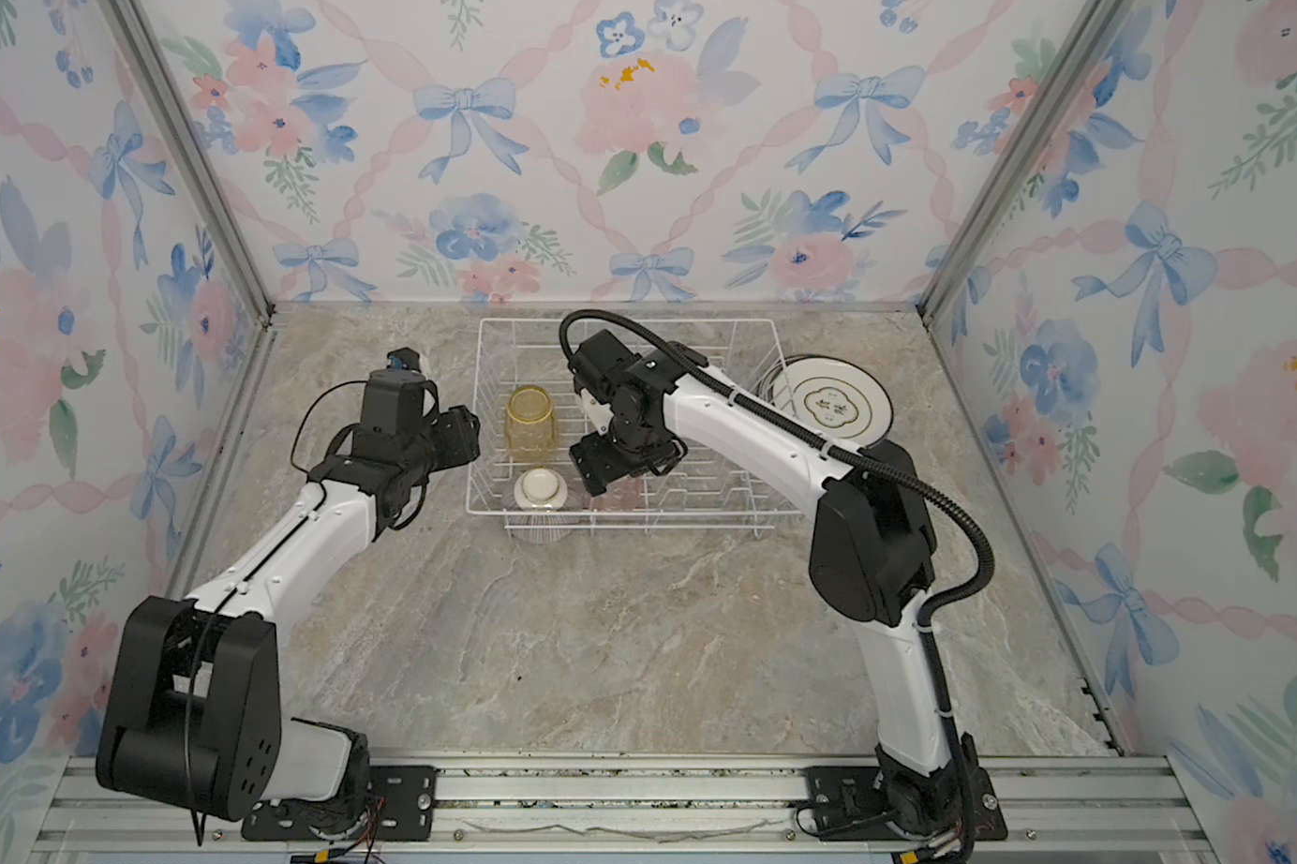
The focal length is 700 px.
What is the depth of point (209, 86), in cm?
95.3
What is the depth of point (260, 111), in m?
0.985
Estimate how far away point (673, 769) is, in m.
0.790
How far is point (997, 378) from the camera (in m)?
1.091
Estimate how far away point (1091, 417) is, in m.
0.899
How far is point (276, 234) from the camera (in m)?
1.151
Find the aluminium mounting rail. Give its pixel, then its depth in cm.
(1121, 808), 76.9 cm
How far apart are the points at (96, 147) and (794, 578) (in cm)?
101.9
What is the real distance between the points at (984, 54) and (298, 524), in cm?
101.1
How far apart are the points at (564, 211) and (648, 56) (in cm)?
26.7
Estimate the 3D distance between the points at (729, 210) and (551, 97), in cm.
33.7
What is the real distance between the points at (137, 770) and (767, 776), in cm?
64.2
